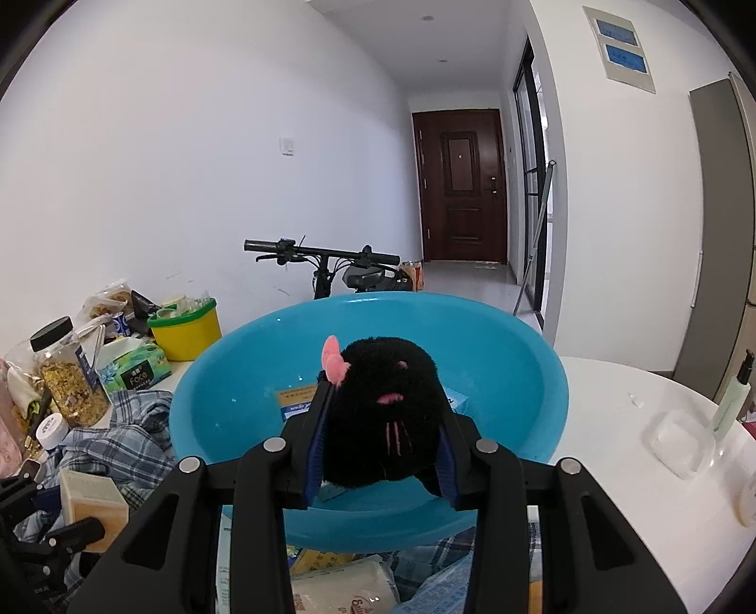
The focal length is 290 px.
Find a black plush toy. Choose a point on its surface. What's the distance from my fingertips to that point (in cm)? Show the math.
Where the fingertips would meet: at (379, 396), depth ≈ 12.9 cm
Black plush toy: at (390, 397), depth ≈ 9.4 cm
Forward = object depth − fingertip depth = 9.4 − 12.9 = -3.5 cm
Right of the fingertips ≈ 0.3 cm
Down from the fingertips ≈ -1.0 cm
Straight-line distance = √(forward² + right² + down²) = √((-3.5)² + 0.3² + (-1.0)²) = 3.7 cm
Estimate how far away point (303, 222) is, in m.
1.364
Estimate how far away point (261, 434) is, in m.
0.276
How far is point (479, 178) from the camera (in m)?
3.381
